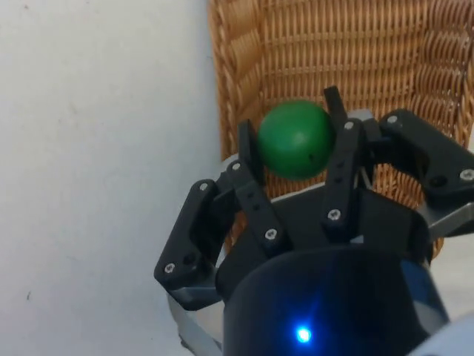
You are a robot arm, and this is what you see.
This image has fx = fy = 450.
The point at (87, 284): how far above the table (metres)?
~0.000m

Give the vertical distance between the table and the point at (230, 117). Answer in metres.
~0.061m

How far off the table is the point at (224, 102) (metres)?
~0.059m

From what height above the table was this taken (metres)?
~0.372m

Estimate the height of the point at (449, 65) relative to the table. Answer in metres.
~0.034m

